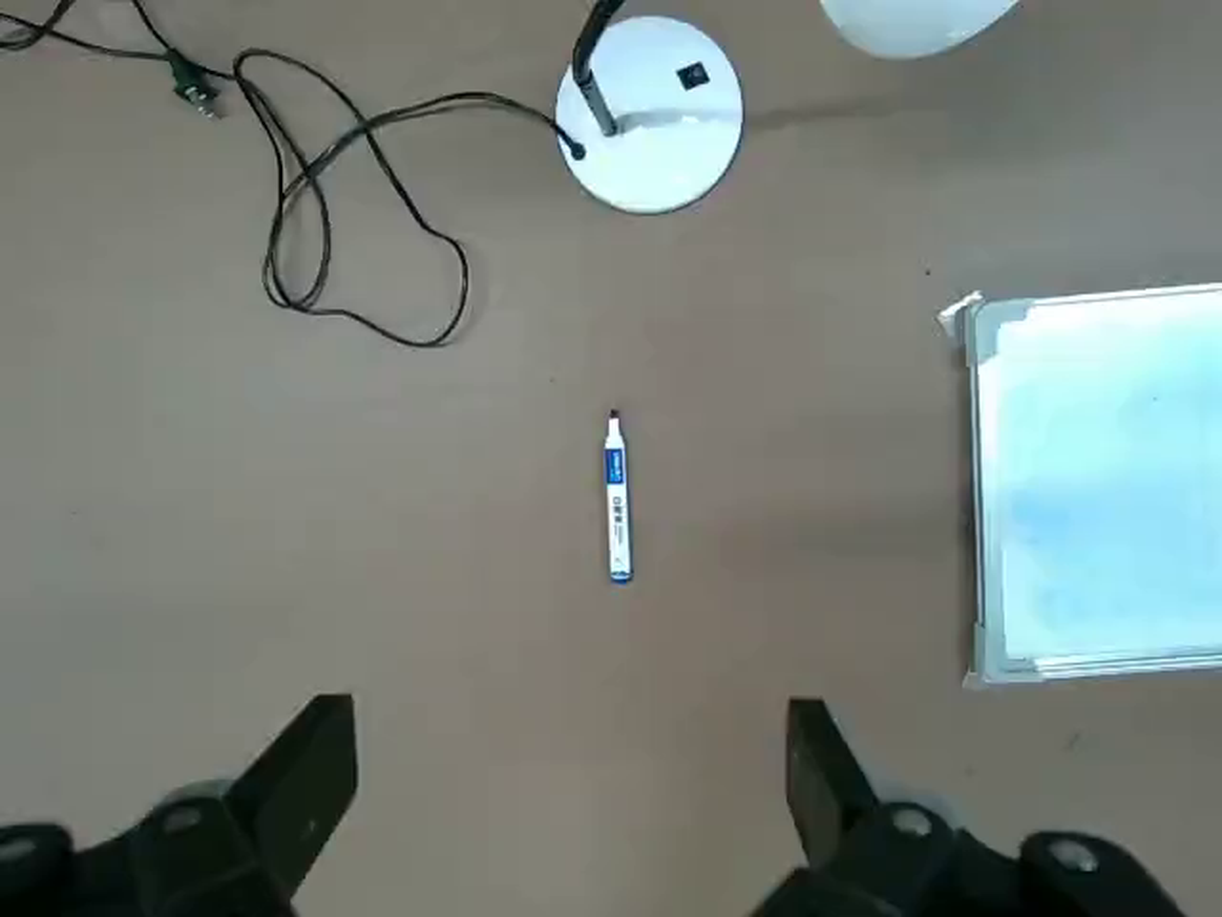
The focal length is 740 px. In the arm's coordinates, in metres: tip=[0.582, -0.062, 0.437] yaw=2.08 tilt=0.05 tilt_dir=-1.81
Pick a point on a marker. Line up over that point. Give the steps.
Marker: pixel (613, 449)
Spot straight below the gripper: (633, 481)
Error right in the picture ≈ -0.015 m
Error up in the picture ≈ 0.027 m
Picture right, in the arm's axes = (cos(yaw), sin(yaw)) = (cos(2.08), sin(2.08)) = (-0.487, 0.873)
Picture up, in the arm's axes = (-sin(yaw), cos(yaw)) = (-0.873, -0.487)
Move = error right * picture right + error up * picture up = -0.015 * (-0.487, 0.873) + 0.027 * (-0.873, -0.487) = (-0.016, -0.026) m
Goal = tip + move = (0.582, -0.062) + (-0.016, -0.026) = (0.566, -0.088) m
Distance to move = sqrt((-0.016)^2 + (-0.026)^2) = 0.031 m
Lined up before the move (within 0.02 m)? 0.031 >= 0.02, so no
